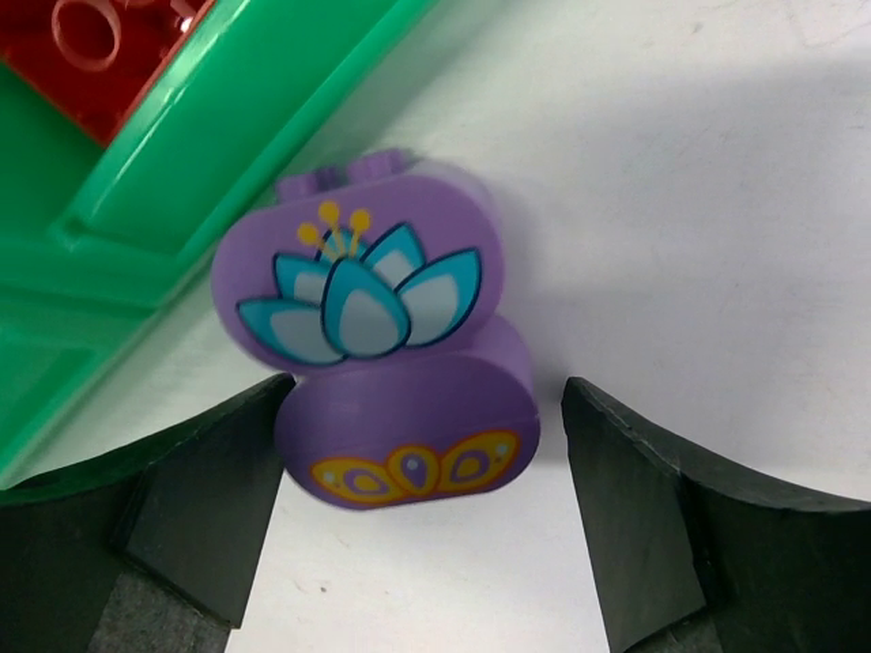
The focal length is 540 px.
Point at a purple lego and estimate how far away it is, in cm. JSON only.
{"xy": [361, 286], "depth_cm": 10.2}
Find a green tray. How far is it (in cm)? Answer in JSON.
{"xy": [106, 231], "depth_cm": 9.5}
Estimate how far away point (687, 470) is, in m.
0.08
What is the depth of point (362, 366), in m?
0.11
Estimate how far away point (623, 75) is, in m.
0.12
